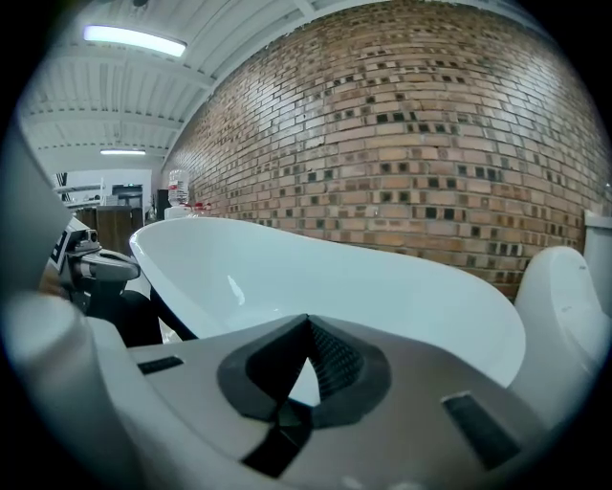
(1) Taking depth into account, what's the distance between the point at (289, 227) and the point at (348, 167)?
[A] 0.22 m [B] 0.31 m [C] 0.44 m
Solution: C
(2) Report the depth value at the point at (243, 135).
[A] 1.63 m [B] 0.92 m [C] 0.29 m [D] 0.52 m
Solution: B
(3) i need the depth for the point at (234, 157)
[A] 0.66 m [B] 1.00 m
Solution: B
(4) what is distance of the point at (289, 227) to the camera
[A] 0.82 m [B] 1.75 m [C] 7.99 m [D] 3.74 m
Solution: A
(5) What distance is there between the point at (234, 157) and the point at (225, 256)?
[A] 0.45 m [B] 0.81 m
Solution: B
(6) If I'm looking through this camera, how far away is the point at (178, 255)?
[A] 1.17 m [B] 0.61 m
Solution: B
(7) Which has more distance from the camera: the point at (407, 198) or the point at (348, 167)?
[A] the point at (407, 198) [B] the point at (348, 167)
Solution: B
